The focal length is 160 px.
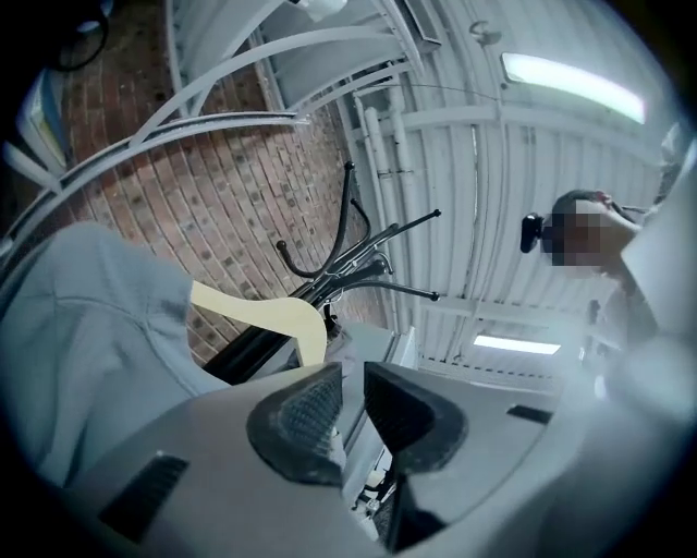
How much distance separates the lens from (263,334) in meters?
0.214

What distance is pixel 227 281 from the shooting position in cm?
56.1

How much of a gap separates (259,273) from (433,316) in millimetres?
2366

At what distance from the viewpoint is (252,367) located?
0.644ft

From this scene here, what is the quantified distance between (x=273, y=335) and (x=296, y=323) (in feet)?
0.225

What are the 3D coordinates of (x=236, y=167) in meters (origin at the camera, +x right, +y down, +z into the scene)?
(-0.463, -0.459, 0.513)

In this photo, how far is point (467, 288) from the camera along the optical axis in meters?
1.726

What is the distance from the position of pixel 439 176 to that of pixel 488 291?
1.394m

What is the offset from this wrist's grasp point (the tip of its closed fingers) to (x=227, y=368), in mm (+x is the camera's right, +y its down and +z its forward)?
(-173, 67, 63)

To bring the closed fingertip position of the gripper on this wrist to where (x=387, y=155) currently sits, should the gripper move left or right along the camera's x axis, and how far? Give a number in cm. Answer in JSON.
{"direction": "right", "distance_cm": 27.4}

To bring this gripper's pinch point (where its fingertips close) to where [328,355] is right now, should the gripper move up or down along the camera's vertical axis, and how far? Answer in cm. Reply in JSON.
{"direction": "down", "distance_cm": 9.2}

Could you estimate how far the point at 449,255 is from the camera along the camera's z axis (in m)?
1.633

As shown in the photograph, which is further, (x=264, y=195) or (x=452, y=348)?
(x=452, y=348)

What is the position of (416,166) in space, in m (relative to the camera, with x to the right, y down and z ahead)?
(0.605, -1.033, 1.260)

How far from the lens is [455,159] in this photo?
1068 millimetres

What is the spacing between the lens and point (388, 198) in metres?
1.199

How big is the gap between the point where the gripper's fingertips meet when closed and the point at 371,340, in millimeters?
447

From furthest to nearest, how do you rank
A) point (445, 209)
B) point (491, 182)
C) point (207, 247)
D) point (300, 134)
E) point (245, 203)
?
1. point (445, 209)
2. point (491, 182)
3. point (300, 134)
4. point (245, 203)
5. point (207, 247)

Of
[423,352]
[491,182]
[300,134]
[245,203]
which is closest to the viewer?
[245,203]

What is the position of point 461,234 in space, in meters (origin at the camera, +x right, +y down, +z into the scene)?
(1.117, -0.449, 1.436)

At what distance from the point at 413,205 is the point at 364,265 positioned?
3.413 ft

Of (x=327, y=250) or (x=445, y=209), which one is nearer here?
(x=327, y=250)

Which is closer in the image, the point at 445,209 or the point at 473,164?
the point at 473,164

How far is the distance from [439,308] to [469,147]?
1716 mm

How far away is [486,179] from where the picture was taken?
3.361 ft

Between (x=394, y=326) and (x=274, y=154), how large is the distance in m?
2.313

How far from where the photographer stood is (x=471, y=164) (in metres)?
1.026
